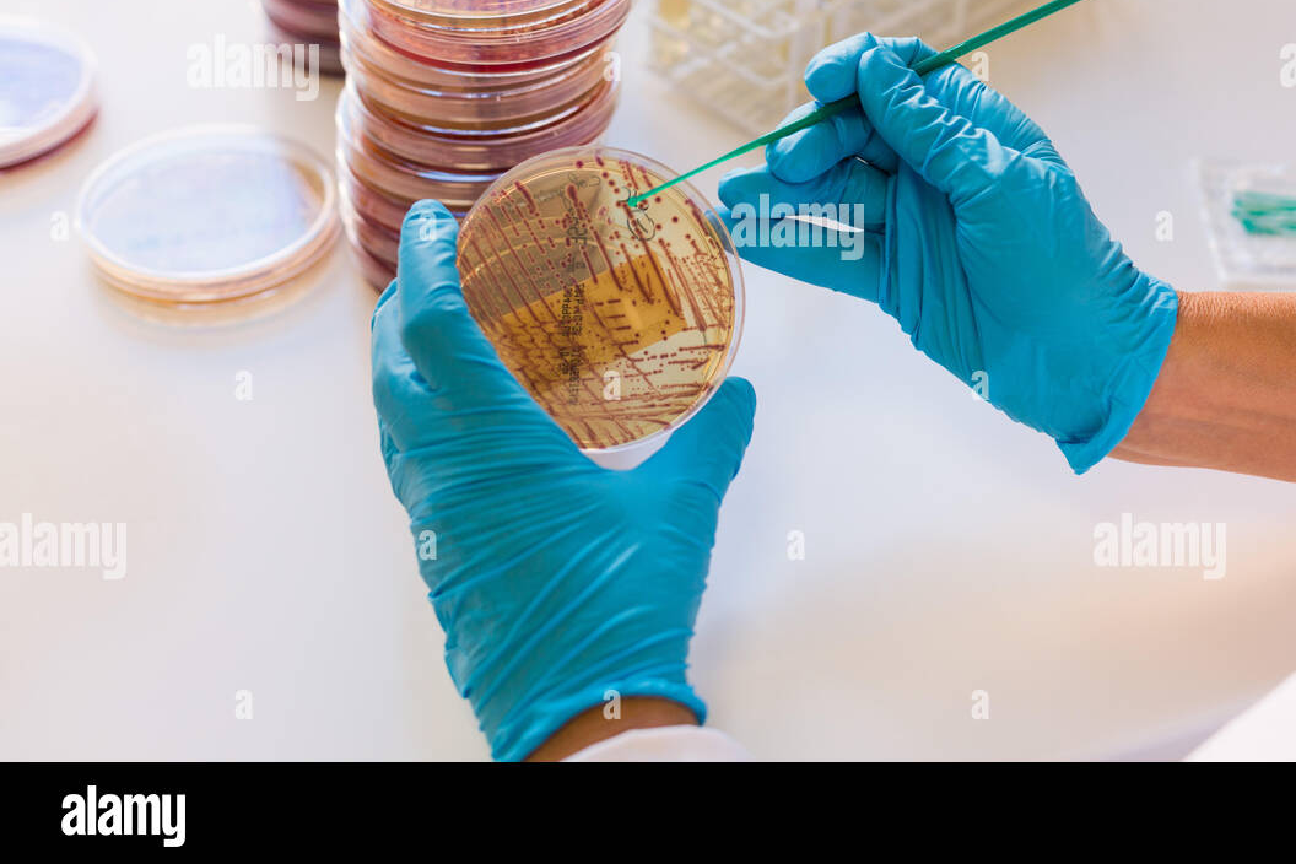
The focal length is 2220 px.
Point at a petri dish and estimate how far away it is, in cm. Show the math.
Location: (604, 293)
Edges: (517, 169), (690, 415)
Size in pixels = sqrt((690 - 517)^2 + (415 - 169)^2) = 301 px
Actual size: about 9.1 cm
Distance = focal length * actual size / size in pixels = 2220 * 9.1 / 301 = 67.1 cm
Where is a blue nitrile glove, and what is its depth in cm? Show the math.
Location: (540, 516)
Edges: (405, 219), (697, 717)
Size in pixels = sqrt((697 - 405)^2 + (717 - 219)^2) = 577 px
Actual size: about 16.4 cm
Distance = focal length * actual size / size in pixels = 2220 * 16.4 / 577 = 63.1 cm
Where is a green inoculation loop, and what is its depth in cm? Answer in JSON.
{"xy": [918, 65], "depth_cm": 70.1}
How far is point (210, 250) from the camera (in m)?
0.746
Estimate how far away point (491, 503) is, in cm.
63.0
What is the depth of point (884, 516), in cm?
69.0
